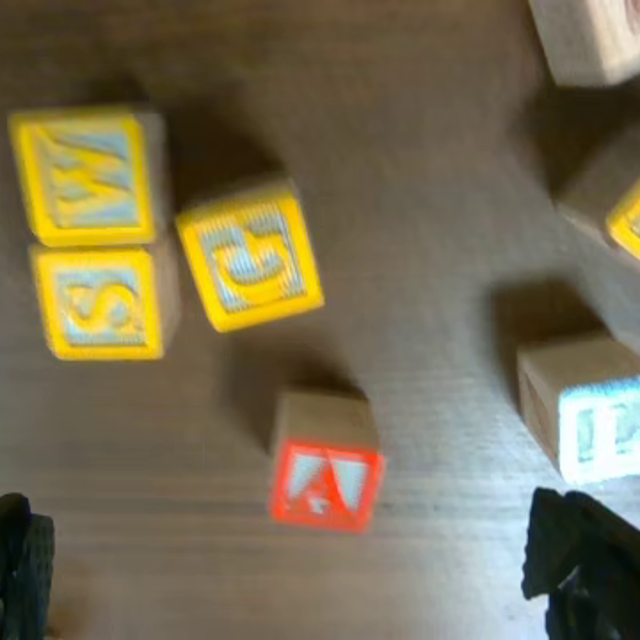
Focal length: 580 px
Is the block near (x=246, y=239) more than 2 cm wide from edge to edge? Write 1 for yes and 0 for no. 1
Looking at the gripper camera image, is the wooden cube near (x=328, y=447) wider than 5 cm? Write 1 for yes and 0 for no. 0
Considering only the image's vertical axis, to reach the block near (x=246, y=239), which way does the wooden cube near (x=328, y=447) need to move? up
